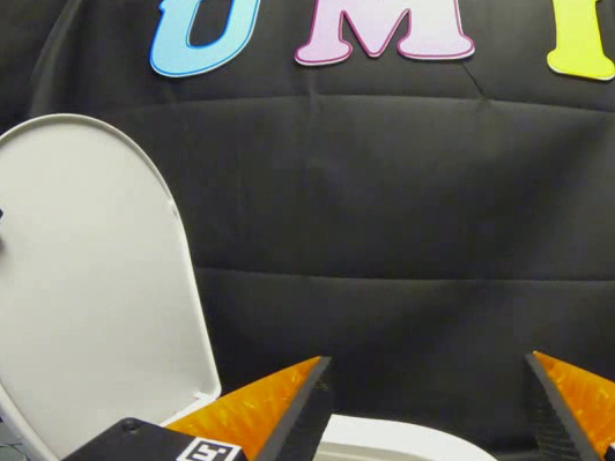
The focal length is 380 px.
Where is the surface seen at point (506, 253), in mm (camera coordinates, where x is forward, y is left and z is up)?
(616, -356, -52)

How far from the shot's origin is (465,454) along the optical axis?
34.5cm

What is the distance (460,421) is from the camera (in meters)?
0.66

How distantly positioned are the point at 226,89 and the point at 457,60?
1.566 ft

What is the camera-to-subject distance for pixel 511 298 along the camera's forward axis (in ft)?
2.03

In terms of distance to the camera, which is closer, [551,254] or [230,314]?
[551,254]

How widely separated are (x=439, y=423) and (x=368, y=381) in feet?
0.63

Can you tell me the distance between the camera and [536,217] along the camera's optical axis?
59.5 centimetres

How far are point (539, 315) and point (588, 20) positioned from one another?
2.396 ft

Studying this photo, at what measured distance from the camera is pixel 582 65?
0.53m

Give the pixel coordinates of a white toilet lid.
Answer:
[81, 289]

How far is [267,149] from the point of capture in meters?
0.73

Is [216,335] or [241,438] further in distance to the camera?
[216,335]

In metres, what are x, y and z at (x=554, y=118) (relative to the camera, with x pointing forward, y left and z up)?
(0.566, -0.446, 0.244)

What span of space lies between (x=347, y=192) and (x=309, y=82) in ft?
0.86

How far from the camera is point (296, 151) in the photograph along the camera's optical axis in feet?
2.34

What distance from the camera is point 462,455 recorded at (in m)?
0.34
